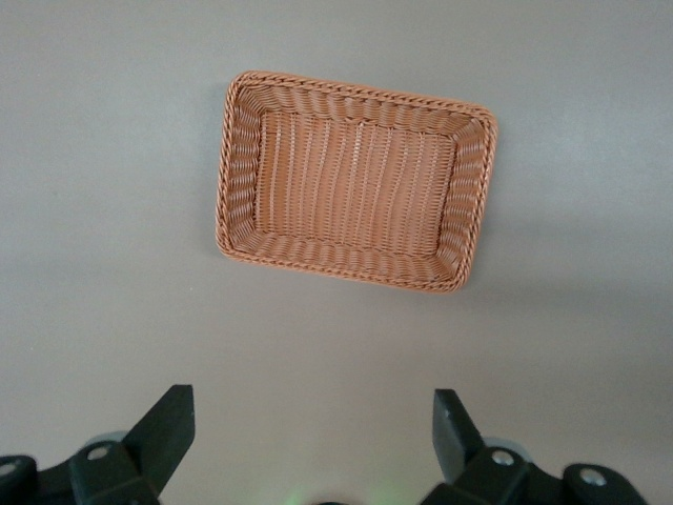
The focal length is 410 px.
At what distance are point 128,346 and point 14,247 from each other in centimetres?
22.9

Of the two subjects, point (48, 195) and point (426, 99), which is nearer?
point (426, 99)

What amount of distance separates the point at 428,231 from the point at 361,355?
21.6cm

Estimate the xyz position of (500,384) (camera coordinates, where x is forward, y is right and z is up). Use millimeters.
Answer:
(636, 251, -200)

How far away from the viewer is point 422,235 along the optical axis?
23.34 inches

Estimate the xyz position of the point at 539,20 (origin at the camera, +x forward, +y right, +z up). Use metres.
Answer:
(0.529, 0.262, 0.310)

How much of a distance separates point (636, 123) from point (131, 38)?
27.55 inches

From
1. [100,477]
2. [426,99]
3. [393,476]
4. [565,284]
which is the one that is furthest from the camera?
[393,476]

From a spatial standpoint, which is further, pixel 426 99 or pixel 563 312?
pixel 563 312

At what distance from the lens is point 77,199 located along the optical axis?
1.980 ft

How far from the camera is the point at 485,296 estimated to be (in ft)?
2.00

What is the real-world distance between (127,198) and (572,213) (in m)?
0.65

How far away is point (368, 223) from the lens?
593 mm

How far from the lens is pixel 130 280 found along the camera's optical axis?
2.055 feet

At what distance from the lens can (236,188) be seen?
554mm

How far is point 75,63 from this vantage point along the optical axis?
1.850 feet

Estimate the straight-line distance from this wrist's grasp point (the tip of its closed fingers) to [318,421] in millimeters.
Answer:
538

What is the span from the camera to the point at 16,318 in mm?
647

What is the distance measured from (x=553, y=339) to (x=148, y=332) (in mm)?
630

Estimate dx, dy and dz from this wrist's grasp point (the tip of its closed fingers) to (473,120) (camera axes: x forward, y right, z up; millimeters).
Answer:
(340, 177, 232)

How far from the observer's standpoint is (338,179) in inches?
22.88

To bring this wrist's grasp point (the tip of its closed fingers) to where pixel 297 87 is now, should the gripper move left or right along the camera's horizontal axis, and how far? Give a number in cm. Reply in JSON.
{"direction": "left", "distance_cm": 4.3}

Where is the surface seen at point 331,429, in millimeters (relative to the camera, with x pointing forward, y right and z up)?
(663, -13, -282)

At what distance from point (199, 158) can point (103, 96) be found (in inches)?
6.22

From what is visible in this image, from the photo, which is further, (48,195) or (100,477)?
(48,195)

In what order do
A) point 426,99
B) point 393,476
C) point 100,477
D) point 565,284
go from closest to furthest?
1. point 100,477
2. point 426,99
3. point 565,284
4. point 393,476

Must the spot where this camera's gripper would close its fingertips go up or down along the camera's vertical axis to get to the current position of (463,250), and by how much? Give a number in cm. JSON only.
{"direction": "up", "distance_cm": 7.0}
